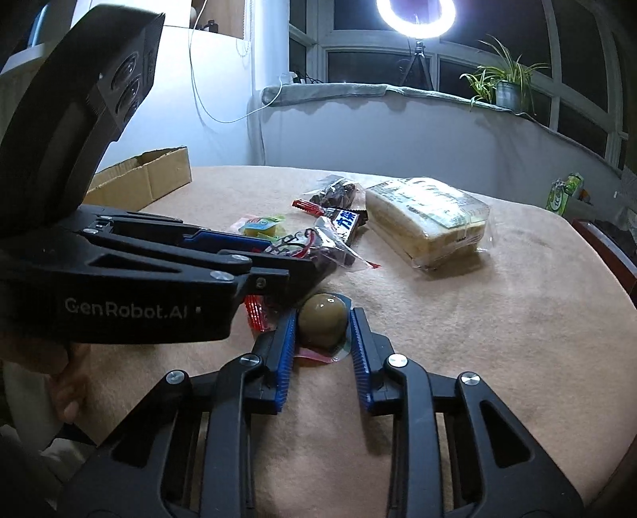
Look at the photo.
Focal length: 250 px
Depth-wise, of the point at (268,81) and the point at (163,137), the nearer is the point at (163,137).
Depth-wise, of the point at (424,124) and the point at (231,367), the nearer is the point at (231,367).
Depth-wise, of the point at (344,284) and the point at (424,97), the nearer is the point at (344,284).
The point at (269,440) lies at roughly 76 mm from the camera.
